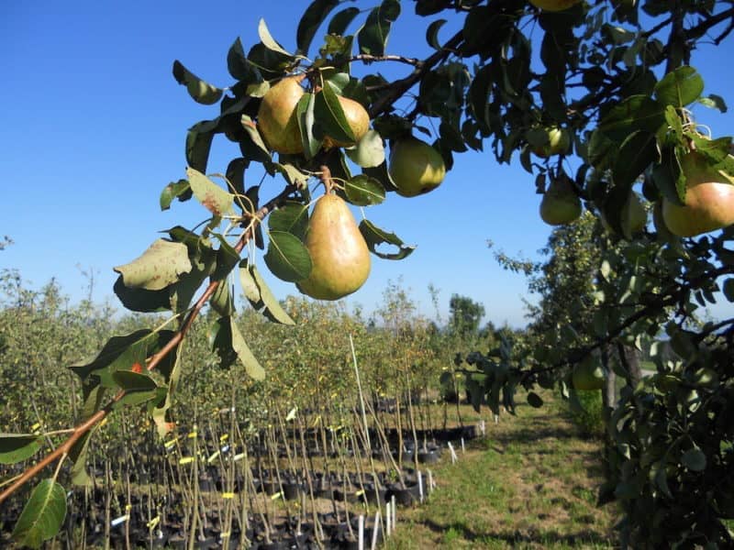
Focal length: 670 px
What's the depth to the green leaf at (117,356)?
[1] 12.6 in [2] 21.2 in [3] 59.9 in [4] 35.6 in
2
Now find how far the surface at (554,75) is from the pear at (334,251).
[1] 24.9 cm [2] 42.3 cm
2
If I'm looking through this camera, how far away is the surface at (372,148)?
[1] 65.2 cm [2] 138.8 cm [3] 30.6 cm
1
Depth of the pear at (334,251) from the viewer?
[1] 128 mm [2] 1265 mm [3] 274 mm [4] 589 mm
4
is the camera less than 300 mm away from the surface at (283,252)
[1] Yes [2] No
2
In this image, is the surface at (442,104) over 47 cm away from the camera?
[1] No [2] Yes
2
